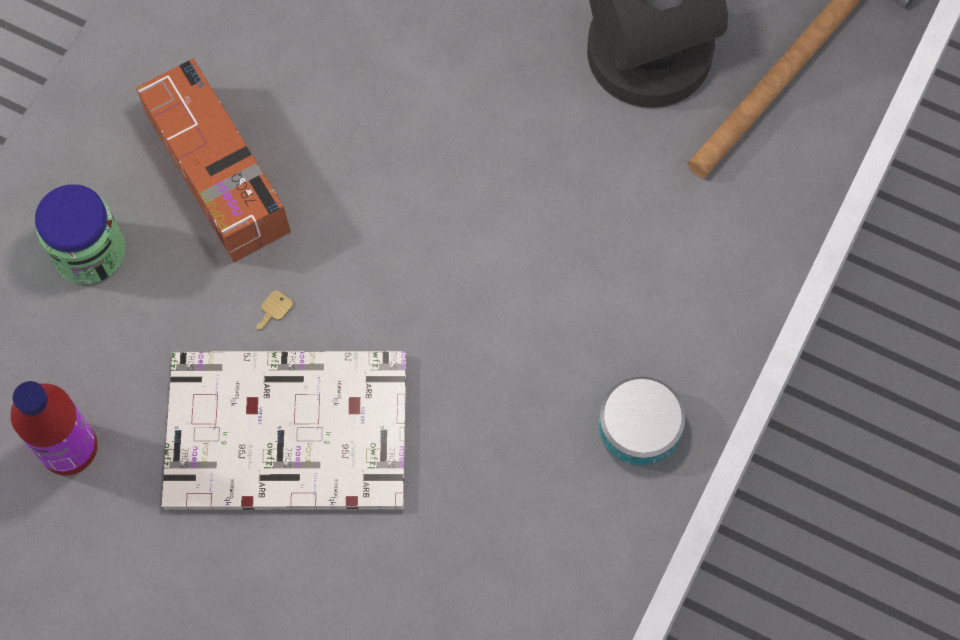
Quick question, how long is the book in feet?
0.8
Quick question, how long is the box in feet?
0.7
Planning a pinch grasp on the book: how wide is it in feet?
0.5
